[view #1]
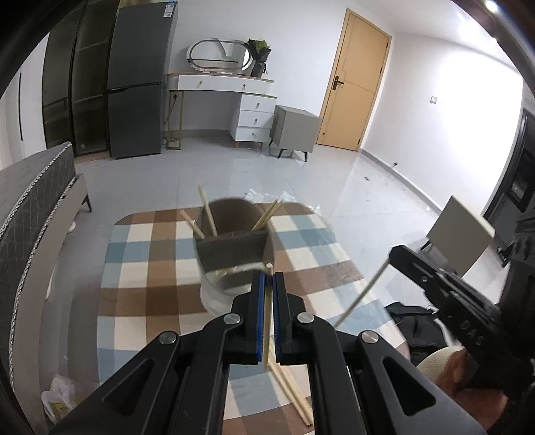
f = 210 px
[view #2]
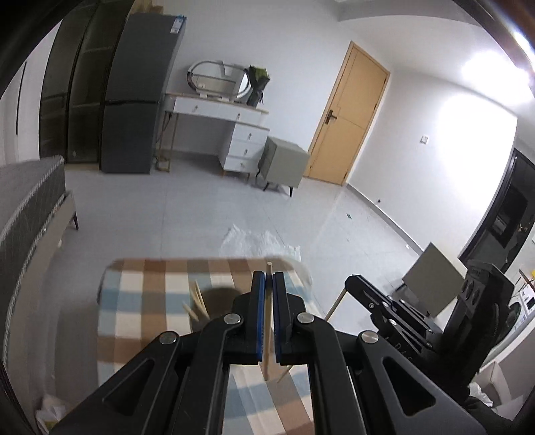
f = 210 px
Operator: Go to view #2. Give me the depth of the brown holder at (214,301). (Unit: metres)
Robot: 0.30
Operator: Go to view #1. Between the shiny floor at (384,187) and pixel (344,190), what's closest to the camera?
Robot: pixel (344,190)
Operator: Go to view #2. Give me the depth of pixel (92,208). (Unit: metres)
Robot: 0.99
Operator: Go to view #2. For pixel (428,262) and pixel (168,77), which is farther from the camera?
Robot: pixel (168,77)
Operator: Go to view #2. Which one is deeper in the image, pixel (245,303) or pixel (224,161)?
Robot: pixel (224,161)
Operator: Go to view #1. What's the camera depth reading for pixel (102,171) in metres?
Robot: 1.20
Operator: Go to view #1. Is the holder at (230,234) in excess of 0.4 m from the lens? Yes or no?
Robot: No.
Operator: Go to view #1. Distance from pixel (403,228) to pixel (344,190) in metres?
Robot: 0.59
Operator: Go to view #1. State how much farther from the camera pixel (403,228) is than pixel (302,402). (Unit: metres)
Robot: 1.15
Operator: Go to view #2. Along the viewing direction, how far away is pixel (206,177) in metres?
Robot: 1.83
